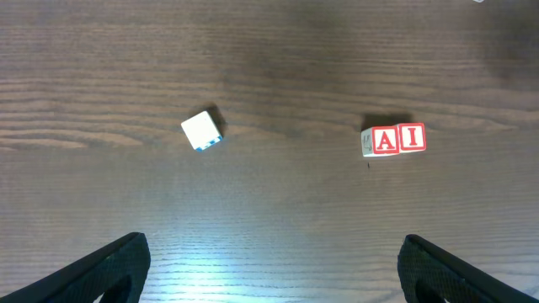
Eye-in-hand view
1. What advance is still needed to bring the fingertips level with the white block at 413,137 (cm)? No need to be exact. Return JSON.
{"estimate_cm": 20}
2. Would a move to the left bring the gripper in line with the white block at 413,137? Return JSON.
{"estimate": false}
